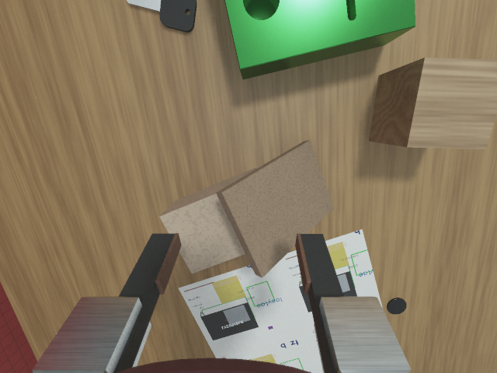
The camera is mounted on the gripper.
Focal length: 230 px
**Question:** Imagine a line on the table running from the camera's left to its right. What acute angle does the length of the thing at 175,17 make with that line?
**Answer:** 12°.

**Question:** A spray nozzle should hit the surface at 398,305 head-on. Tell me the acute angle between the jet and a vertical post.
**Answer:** 0°.

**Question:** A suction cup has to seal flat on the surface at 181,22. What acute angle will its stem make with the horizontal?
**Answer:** 90°.

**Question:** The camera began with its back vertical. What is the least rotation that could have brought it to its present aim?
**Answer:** 74°.

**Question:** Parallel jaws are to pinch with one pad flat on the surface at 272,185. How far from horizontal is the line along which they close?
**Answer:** 50°.

